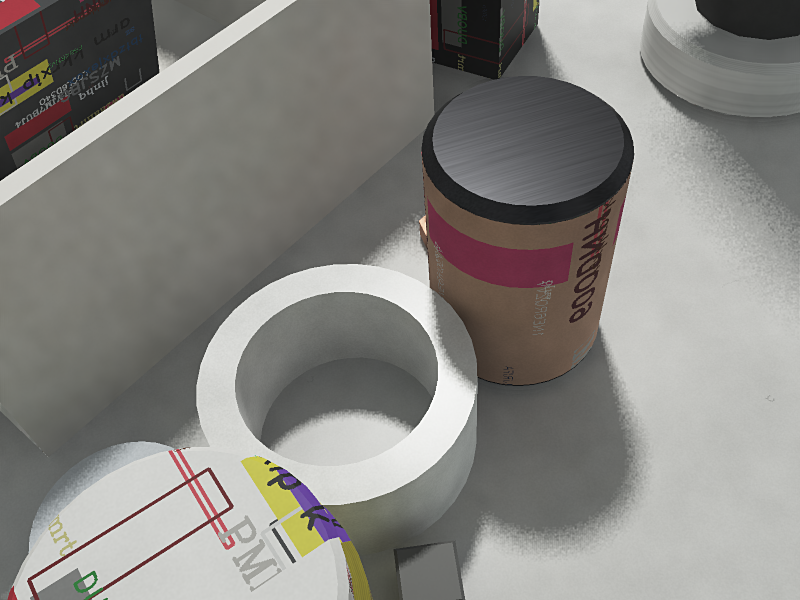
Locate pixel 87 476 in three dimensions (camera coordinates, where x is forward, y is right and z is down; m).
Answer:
(0.325, -0.121, 0.068)

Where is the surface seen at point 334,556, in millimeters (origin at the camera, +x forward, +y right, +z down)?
(170, -13, 52)

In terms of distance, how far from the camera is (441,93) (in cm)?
47.8

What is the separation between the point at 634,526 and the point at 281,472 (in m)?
0.185

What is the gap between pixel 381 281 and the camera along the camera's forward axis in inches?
13.27

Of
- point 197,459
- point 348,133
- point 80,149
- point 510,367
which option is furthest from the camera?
point 348,133

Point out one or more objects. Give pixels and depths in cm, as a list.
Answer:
- can (525, 220): 27.4 cm

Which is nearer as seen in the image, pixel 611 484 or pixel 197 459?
pixel 197 459

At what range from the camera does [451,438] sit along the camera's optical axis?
0.961 feet

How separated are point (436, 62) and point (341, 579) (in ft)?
1.250

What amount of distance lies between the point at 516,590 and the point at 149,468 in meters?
0.172

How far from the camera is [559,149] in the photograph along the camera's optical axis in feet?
0.943

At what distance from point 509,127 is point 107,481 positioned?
182 mm

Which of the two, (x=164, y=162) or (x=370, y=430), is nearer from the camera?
(x=164, y=162)

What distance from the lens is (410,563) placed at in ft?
0.962

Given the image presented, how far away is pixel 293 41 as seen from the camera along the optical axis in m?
0.345

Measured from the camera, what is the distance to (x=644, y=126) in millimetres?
451

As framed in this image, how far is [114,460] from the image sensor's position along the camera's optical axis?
1.079 feet
